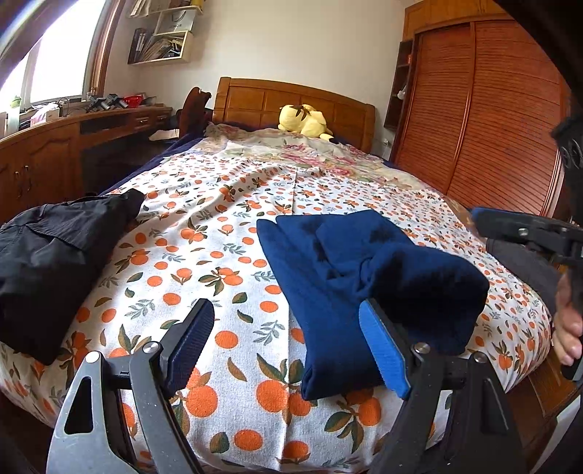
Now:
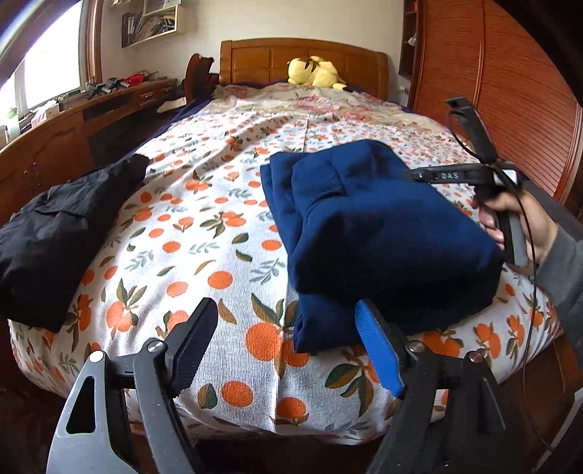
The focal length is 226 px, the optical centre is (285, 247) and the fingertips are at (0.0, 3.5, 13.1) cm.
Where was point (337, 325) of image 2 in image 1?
[337, 374]
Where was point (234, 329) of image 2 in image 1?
[245, 385]
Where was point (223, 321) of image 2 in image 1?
[234, 378]
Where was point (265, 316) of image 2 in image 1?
[271, 374]
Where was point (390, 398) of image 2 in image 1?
[377, 436]
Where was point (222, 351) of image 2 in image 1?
[235, 405]
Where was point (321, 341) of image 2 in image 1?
[324, 388]
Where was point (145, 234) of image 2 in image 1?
[143, 281]
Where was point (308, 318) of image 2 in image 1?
[315, 368]
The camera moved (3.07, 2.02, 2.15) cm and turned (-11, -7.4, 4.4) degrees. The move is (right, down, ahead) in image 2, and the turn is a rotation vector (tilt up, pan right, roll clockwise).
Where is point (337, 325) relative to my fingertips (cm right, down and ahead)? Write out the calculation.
Match in image 1: (337, 374)
Lens distortion: too large to triangulate
Depth ≈ 13.2 cm
Right of the camera ≈ 3.2 cm
Down from the camera ≈ 4.9 cm
From the fingertips = (right, down, depth) − fingertips = (3.2, 4.9, 13.2) − (0.0, 3.5, 13.1) = (3.2, 1.4, 0.1) cm
Between the fingers? maybe
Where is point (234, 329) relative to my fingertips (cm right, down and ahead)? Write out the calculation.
Match in image 1: (245, 385)
Lens distortion: large, but it mostly cancels out here
With the camera's turn undone = (245, 385) rotated by (11, 7.4, -4.4) degrees = (285, 331)
Shift in x = 285 − 234 = 51 px
Pixels from centre = 285 − 285 = 0 px
Depth = (focal length × move right − pixels from centre × move ahead) ÷ shift = (226 × 3.07 − 0 × 2.15) ÷ 51 = (693.82 − 0) ÷ 51 = 693.82 ÷ 51 = 13.6 cm
Right of the camera ≈ -3.3 cm
Down from the camera ≈ 5.3 cm
From the fingertips = (right, down, depth) − fingertips = (-3.3, 5.3, 13.6) − (0.0, 3.5, 13.1) = (-3.3, 1.8, 0.5) cm
Between the fingers? no
